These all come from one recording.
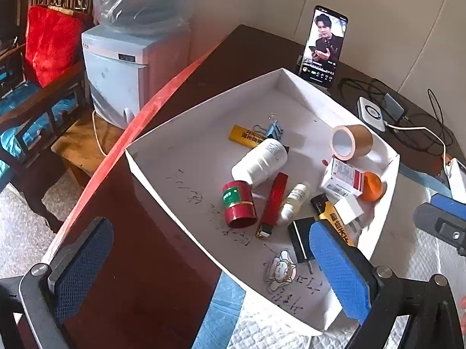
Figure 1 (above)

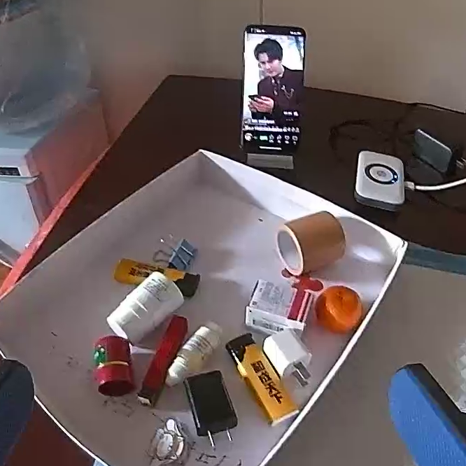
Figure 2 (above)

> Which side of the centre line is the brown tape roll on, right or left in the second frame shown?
right
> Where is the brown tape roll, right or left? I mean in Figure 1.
right
